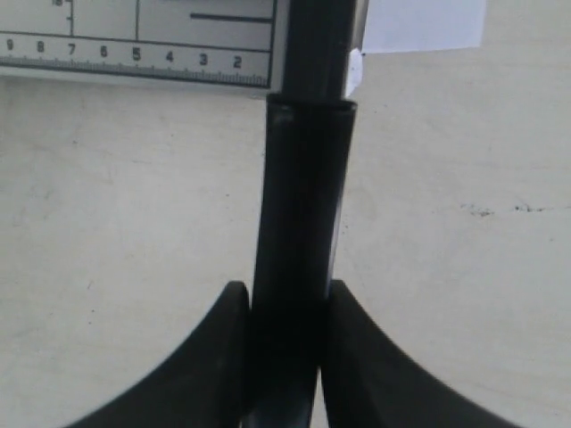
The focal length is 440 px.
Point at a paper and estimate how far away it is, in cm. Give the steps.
Pixel: (424, 26)
Opposite edges: (366, 26), (483, 26)
Span in the image = 483 - 366 = 117 px
Real span ~ 3.8 cm
Distance = focal length * real span / span in the image = 440 * 3.8 / 117 = 14.3 cm
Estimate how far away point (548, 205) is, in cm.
15.4
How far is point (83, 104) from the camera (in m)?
0.174
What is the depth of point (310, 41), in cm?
9.2
